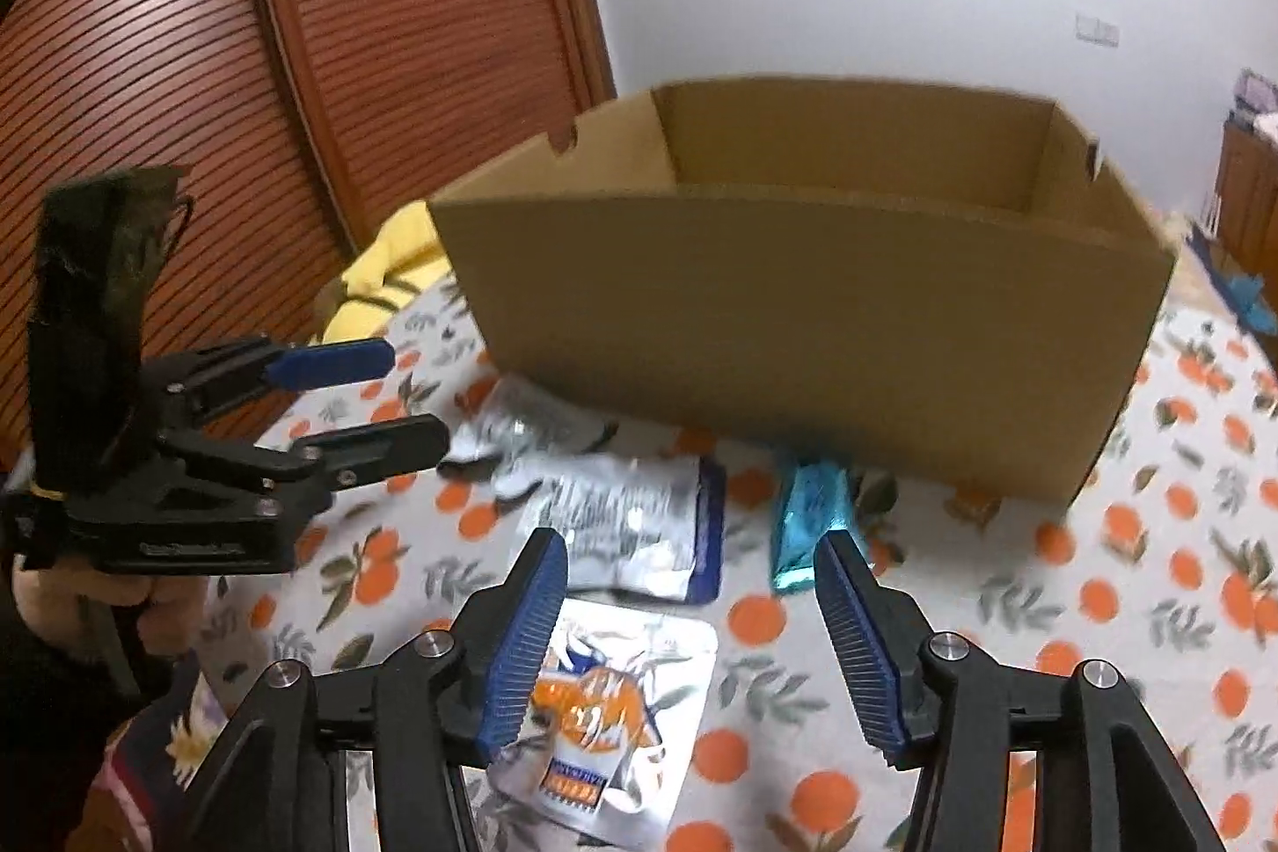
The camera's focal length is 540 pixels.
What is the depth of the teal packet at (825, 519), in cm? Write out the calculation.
True size ≈ 3.2 cm
Opposite edges: (774, 534), (854, 511)
Size in pixels = sqrt((854 - 774)^2 + (534 - 511)^2) = 83 px
Distance from the camera = focal length * true size / size in pixels = 540 * 3.2 / 83 = 20.8 cm
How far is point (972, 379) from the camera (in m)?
0.171
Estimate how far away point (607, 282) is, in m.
0.213
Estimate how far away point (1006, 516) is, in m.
0.195
